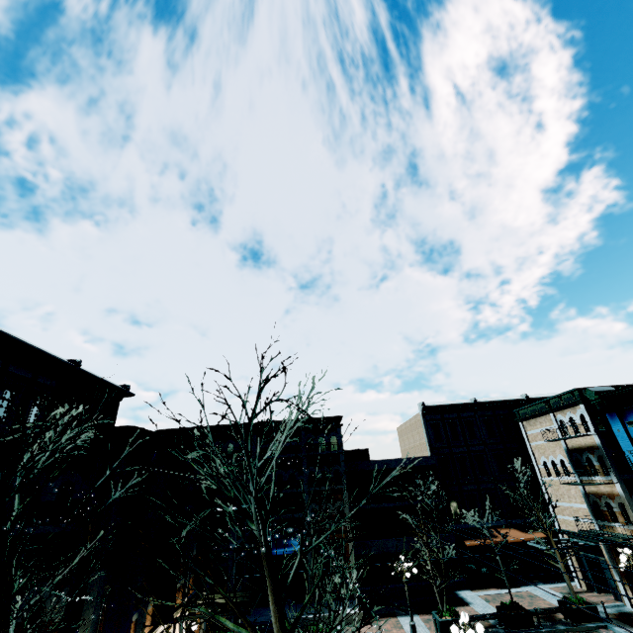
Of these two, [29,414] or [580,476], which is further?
[580,476]

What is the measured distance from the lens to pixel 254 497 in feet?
17.9

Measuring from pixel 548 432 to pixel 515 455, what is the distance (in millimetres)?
6259

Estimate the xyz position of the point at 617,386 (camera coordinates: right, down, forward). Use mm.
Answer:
(19626, 4544, 20625)

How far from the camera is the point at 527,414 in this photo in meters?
25.9

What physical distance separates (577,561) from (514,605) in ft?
27.8

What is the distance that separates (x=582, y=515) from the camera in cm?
2119

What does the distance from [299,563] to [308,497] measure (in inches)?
833

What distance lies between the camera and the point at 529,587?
22.5 meters

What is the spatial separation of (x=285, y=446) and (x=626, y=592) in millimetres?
22501

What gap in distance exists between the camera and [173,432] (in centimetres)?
2638

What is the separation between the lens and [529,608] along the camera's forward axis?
63.1 ft

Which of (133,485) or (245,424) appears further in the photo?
(245,424)

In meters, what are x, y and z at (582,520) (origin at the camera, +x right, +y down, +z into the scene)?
(17.79, 13.68, 21.20)

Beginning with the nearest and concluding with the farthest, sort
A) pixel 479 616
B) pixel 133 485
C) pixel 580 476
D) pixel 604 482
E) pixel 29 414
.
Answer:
pixel 133 485 → pixel 29 414 → pixel 479 616 → pixel 604 482 → pixel 580 476

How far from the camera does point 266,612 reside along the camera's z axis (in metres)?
20.4

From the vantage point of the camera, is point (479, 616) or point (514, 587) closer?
point (479, 616)

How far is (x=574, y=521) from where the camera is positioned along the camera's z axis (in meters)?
21.9

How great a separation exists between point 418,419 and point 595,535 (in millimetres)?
16294

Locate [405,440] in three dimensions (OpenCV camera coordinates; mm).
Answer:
(11083, 15540, 39625)

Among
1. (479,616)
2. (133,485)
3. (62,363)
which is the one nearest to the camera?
(133,485)

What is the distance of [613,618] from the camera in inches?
675

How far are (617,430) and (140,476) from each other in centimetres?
2389
